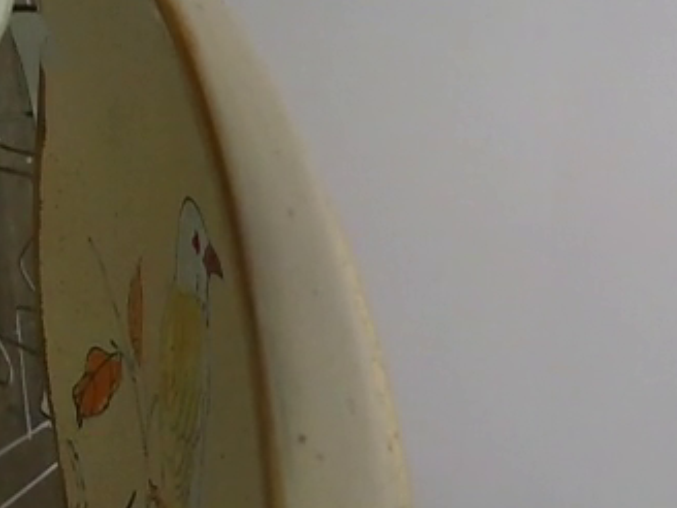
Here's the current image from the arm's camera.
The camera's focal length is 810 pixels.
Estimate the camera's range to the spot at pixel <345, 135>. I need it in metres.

Estimated at 0.561 metres.

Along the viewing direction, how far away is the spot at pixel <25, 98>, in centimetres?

43.7 centimetres, roughly.

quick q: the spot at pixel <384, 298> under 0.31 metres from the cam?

no

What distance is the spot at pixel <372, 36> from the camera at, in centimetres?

Estimated at 53.5 centimetres.

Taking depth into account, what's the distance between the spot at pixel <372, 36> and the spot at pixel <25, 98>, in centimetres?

Approximately 22.1 centimetres.

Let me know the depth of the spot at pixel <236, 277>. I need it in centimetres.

Depth: 7.5 centimetres.

